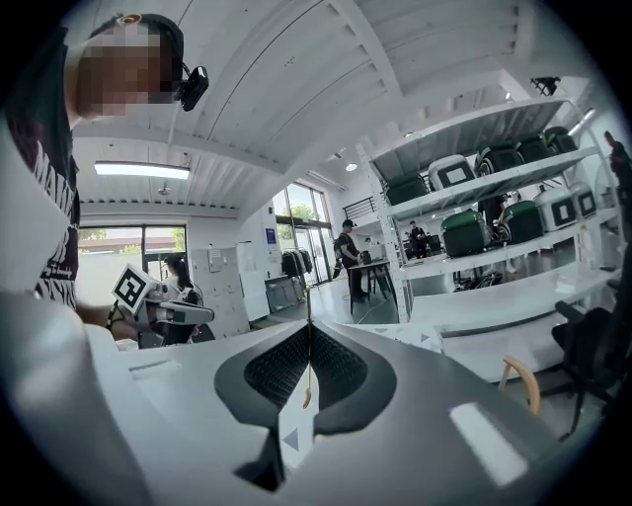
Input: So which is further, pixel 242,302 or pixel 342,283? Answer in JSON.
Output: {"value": "pixel 342,283"}
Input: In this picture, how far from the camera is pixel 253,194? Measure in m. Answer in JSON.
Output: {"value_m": 2.92}
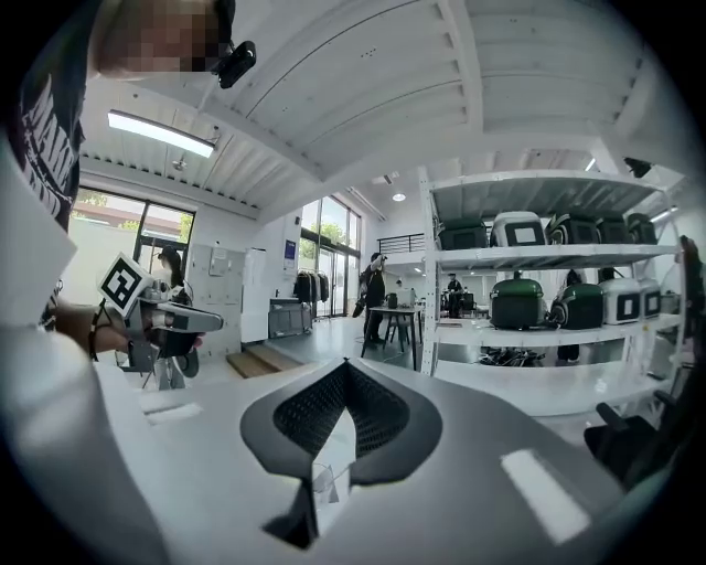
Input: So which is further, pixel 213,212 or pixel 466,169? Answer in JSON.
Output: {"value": "pixel 466,169"}
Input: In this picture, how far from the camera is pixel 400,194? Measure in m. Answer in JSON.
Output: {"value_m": 6.05}
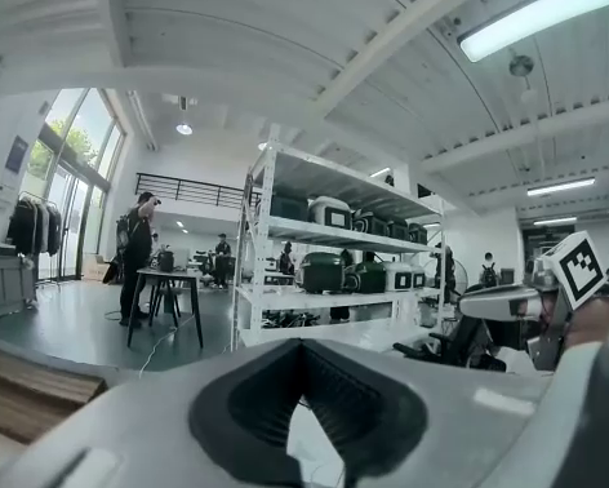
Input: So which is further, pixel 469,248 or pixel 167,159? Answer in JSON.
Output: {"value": "pixel 167,159"}
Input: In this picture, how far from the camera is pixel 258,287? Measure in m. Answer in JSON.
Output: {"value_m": 0.91}
